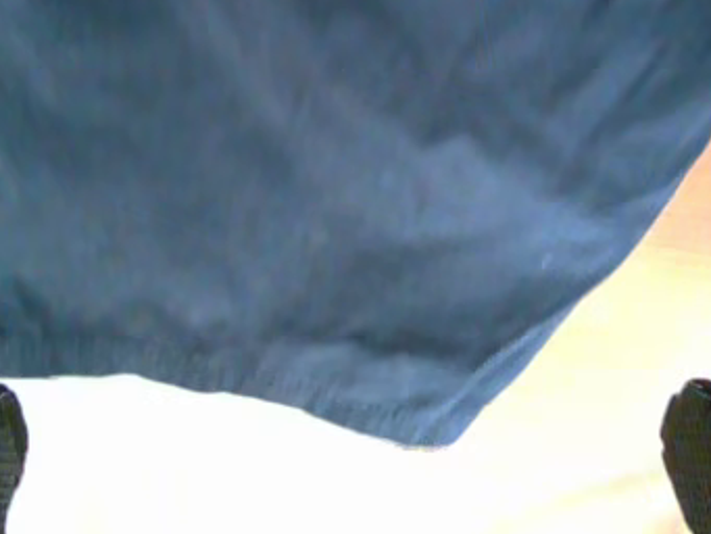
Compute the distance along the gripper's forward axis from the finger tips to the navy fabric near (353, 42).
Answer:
0.144 meters
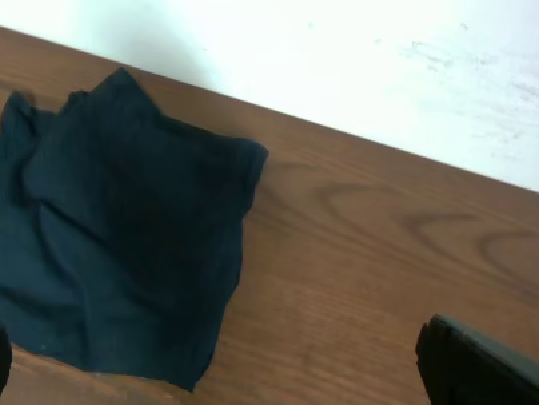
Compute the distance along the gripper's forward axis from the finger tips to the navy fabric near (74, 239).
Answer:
0.249 meters
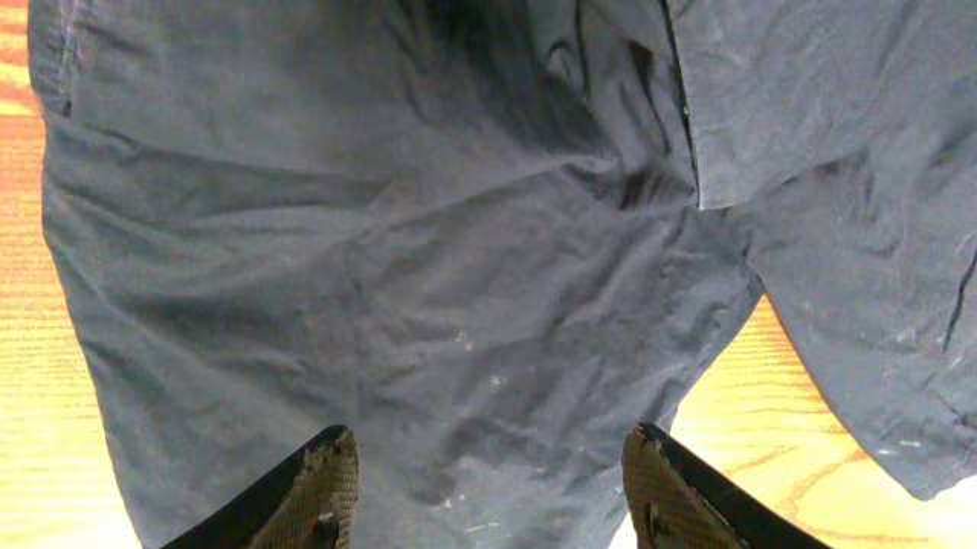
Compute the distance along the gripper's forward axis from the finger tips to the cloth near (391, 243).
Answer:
0.129 meters
